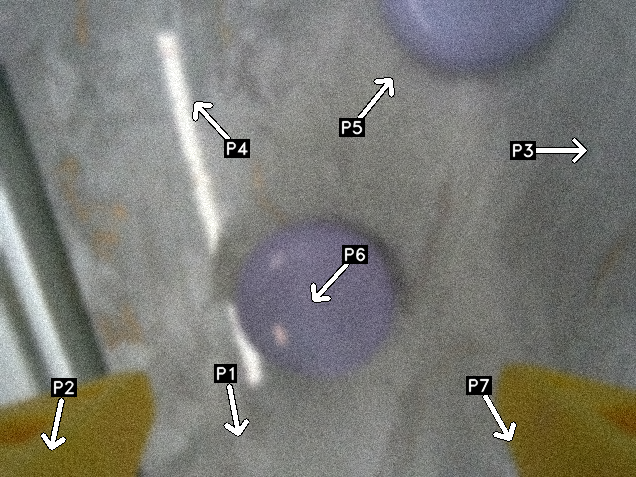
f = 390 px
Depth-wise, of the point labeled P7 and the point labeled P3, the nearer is the point labeled P7.
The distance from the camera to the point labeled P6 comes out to 0.133 metres.
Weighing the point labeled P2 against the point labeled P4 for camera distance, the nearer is the point labeled P2.
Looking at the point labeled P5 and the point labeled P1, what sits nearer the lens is the point labeled P5.
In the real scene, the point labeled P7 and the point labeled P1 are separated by 0.100 metres, point to point.
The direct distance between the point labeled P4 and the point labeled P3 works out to 0.120 metres.
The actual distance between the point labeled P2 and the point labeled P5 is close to 0.117 metres.
